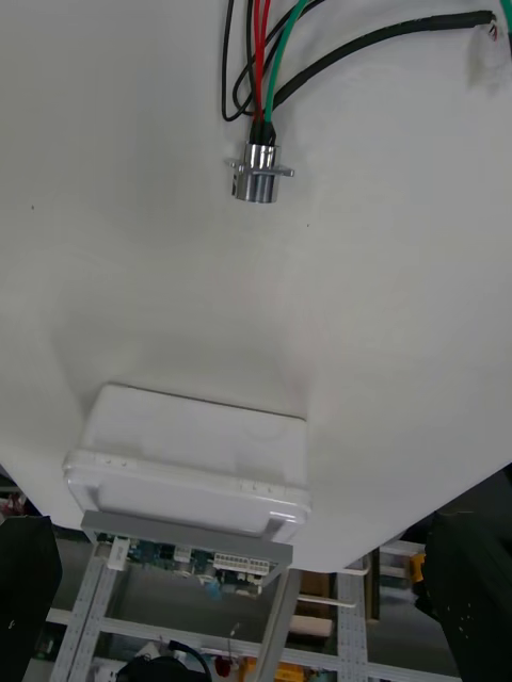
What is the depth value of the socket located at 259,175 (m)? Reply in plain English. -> The camera is 0.231 metres from the socket located at 259,175.
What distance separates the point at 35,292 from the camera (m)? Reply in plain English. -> It's about 0.350 metres away.
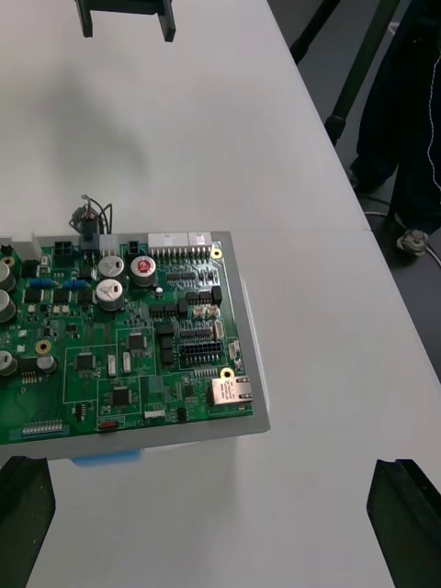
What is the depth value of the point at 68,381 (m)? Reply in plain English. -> The camera is 0.225 metres from the point at 68,381.
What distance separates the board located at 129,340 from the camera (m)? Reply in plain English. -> It's about 0.244 metres away.
